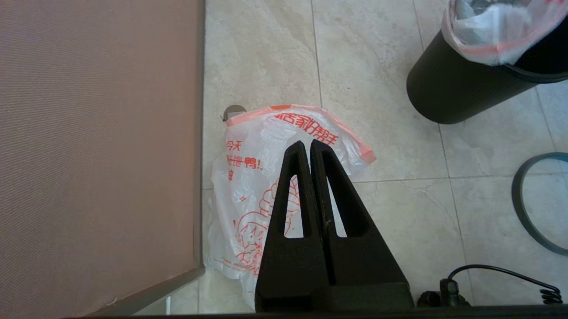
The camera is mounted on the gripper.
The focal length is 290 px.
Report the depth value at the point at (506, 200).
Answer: 70.8cm.
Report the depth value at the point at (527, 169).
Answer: 72.4cm.
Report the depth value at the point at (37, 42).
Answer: 24.9cm.
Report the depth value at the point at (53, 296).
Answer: 25.1cm.
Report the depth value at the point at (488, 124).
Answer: 76.0cm.
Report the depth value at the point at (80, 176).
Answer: 28.9cm.
